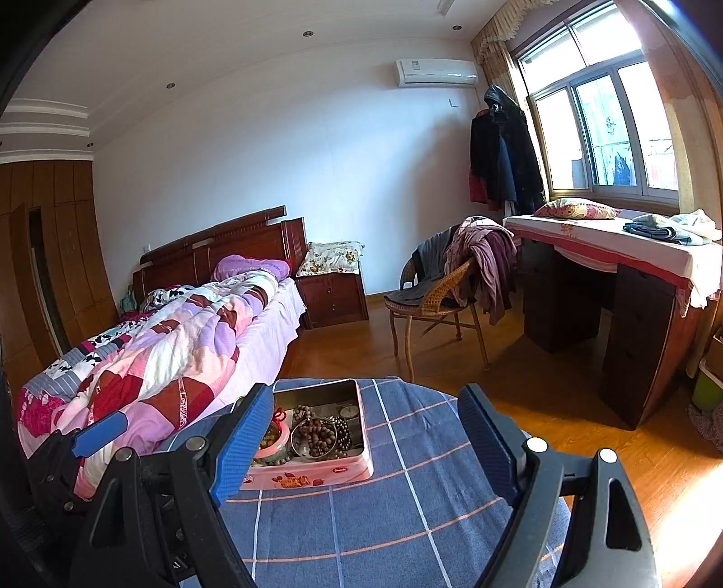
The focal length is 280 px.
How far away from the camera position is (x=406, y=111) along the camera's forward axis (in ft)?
6.863

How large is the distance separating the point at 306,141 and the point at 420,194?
1158mm

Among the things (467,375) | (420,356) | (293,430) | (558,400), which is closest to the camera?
(293,430)

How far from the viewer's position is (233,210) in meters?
2.288

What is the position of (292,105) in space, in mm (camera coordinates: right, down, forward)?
(-683, -1945, 2032)

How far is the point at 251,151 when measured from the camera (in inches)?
84.18

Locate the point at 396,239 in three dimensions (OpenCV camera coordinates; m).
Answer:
(0.289, -0.655, 2.465)

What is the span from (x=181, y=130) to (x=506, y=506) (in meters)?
3.460

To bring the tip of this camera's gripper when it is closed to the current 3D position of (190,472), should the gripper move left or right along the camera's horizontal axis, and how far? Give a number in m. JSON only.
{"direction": "left", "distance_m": 0.049}

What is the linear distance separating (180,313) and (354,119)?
2.155m

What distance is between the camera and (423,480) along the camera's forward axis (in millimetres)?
268

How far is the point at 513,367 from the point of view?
4.330ft

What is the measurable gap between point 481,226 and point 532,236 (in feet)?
1.326

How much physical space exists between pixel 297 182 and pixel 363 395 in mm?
2318

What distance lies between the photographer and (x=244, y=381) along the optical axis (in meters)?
1.021

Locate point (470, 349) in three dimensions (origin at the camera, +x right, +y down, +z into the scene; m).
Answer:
(0.636, 0.229, 1.585)

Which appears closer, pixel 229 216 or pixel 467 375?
pixel 467 375

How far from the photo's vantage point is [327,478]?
279mm

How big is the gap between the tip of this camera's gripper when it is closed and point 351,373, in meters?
1.532

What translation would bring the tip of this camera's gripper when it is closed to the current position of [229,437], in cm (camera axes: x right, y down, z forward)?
(-4.4, 0.3, -5.5)

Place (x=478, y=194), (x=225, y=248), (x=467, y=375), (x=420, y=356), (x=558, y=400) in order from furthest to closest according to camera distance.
(x=225, y=248), (x=478, y=194), (x=420, y=356), (x=467, y=375), (x=558, y=400)

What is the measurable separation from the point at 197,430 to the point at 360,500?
308 millimetres

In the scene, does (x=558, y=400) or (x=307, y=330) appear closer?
(x=558, y=400)

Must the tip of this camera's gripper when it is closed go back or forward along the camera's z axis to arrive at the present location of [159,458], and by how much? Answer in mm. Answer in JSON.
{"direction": "back", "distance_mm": 69}

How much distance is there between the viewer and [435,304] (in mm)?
1187

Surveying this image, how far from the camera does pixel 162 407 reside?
0.561 meters

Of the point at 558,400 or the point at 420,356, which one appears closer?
the point at 558,400
